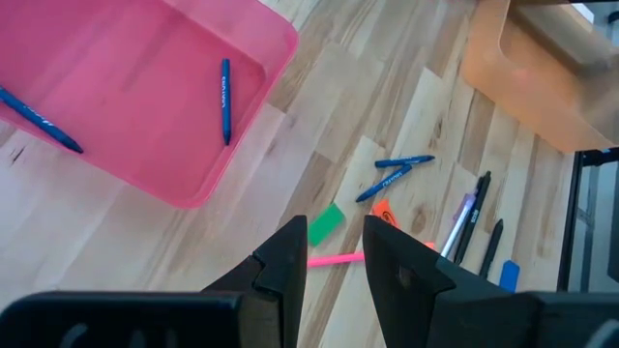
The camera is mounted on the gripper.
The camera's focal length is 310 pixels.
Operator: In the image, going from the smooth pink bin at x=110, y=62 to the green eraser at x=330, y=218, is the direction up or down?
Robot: Down
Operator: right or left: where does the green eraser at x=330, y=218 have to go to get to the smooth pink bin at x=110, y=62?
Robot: Left
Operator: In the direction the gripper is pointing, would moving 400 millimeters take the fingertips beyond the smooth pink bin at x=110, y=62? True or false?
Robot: True
